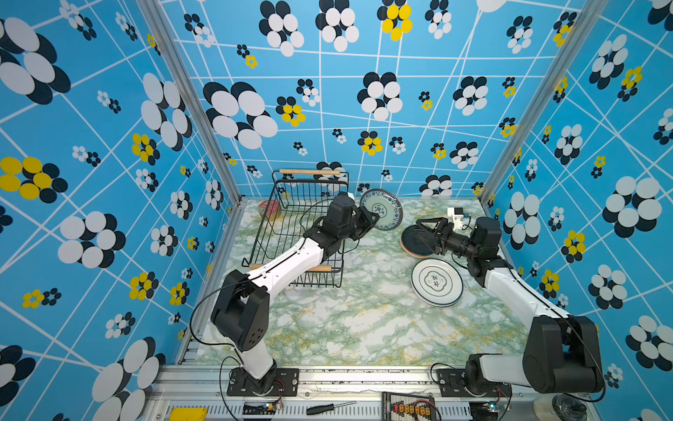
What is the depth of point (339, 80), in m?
0.866
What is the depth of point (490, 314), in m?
0.872
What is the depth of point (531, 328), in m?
0.453
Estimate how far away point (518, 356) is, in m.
0.517
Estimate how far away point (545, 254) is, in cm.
86.8
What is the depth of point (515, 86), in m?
0.874
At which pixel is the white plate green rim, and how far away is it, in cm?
(436, 282), 92.3 cm
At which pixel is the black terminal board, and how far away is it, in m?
(396, 406), 0.699 m
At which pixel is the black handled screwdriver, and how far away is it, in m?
(327, 407), 0.707 m
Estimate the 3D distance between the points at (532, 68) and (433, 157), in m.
0.416
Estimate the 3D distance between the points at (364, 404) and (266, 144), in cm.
96.6
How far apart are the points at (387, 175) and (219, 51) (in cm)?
76.3
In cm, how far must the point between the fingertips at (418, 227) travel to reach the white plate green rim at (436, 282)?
24.2
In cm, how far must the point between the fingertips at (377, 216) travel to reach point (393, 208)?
6.8
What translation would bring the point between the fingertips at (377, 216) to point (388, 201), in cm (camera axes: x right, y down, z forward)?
3.8, -4.9, 2.8
